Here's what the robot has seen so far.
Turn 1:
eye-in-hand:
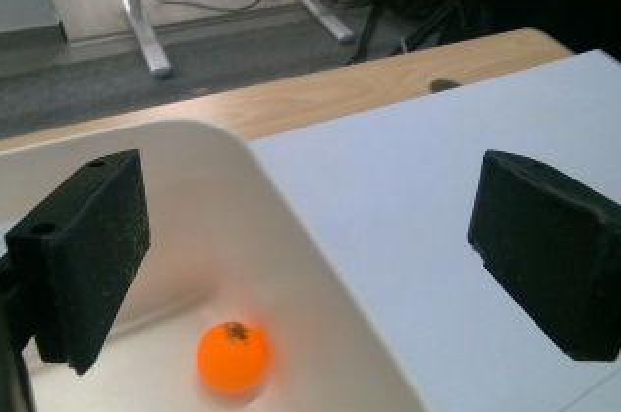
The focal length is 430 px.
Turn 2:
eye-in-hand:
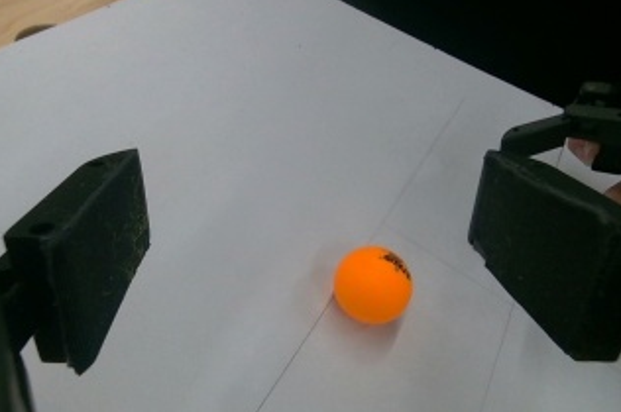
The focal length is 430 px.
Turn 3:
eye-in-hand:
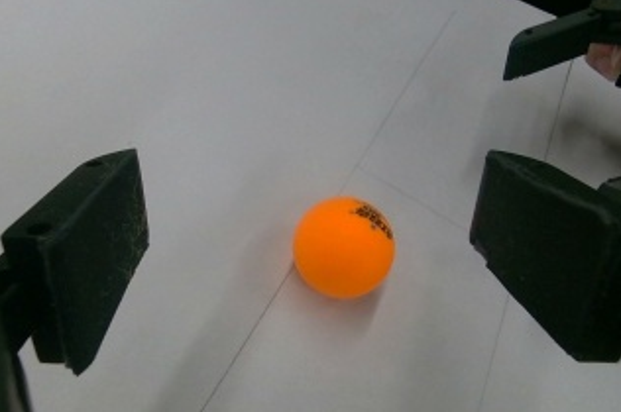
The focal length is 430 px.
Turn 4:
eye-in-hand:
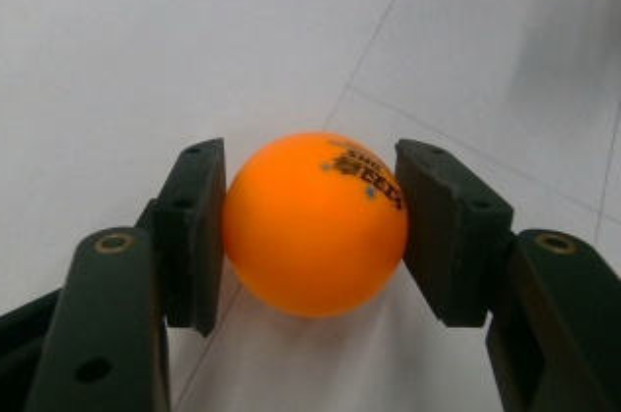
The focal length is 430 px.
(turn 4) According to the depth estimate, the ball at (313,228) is 3 inches from the camera.
